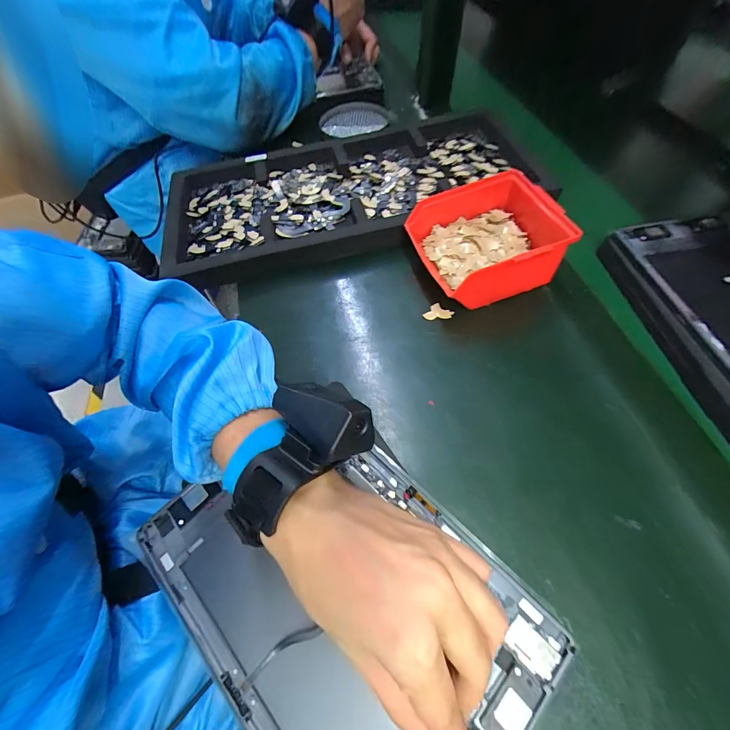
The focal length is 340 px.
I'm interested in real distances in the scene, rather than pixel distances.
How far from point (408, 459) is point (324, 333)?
161 mm

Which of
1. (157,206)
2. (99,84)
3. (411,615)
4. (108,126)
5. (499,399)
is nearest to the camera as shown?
(411,615)

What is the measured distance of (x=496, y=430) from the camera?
30.2cm

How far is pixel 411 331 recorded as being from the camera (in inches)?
13.99

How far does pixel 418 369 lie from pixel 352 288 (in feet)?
0.41

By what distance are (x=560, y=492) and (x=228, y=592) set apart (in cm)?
26.2

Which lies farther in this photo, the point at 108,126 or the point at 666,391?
the point at 108,126

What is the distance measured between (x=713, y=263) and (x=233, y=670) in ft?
1.78

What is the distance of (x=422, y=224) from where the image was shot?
1.274 feet

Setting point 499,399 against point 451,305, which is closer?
point 499,399

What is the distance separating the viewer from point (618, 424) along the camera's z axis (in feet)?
0.96

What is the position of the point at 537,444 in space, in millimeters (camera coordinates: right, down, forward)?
(150, 69, 292)

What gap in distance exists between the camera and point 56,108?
1.690 ft

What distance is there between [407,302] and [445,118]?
0.33 meters

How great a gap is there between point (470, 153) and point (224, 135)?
0.37 meters

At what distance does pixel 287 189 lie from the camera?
466mm

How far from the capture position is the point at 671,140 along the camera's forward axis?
71.1cm

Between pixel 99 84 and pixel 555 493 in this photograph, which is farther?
pixel 99 84

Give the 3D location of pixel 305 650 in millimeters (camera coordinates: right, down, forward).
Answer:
(-42, 201, 237)

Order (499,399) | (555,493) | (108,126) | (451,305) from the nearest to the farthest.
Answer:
(555,493) → (499,399) → (451,305) → (108,126)

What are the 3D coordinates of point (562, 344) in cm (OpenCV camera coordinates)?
(19.4, -2.0, 32.8)

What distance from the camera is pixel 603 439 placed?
0.29 meters

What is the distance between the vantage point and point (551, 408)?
0.999 ft
